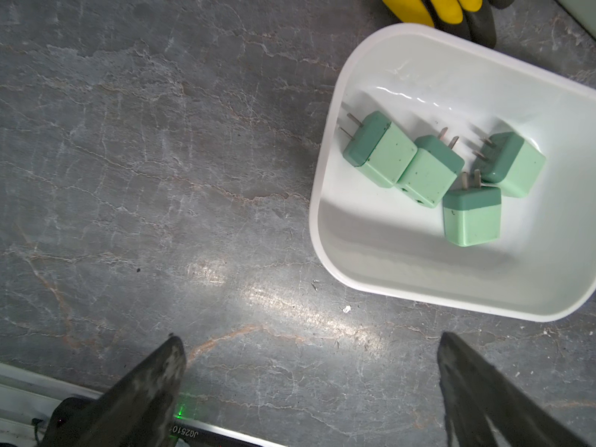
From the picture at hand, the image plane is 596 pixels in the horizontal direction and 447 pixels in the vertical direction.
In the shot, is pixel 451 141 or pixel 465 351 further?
pixel 451 141

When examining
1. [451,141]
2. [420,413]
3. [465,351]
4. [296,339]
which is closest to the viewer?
[465,351]

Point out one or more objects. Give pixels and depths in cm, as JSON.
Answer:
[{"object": "white tub", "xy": [411, 270], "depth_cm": 22.3}]

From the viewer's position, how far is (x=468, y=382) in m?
0.077

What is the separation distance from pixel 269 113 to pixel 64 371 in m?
0.279

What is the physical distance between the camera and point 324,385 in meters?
0.257

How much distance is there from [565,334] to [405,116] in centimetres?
29.8

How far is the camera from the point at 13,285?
8.50 inches

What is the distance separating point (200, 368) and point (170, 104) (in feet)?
0.726

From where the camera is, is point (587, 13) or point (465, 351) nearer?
point (465, 351)

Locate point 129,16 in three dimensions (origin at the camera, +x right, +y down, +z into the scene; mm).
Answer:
(-128, -148, 191)

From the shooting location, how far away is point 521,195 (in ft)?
0.704

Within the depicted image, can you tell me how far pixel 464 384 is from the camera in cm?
7.9

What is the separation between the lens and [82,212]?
21.1cm

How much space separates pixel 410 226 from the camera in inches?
9.27

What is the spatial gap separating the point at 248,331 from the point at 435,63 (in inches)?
10.08

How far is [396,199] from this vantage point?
230mm

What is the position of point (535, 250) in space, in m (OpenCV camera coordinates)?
(0.231, 0.024, 0.235)
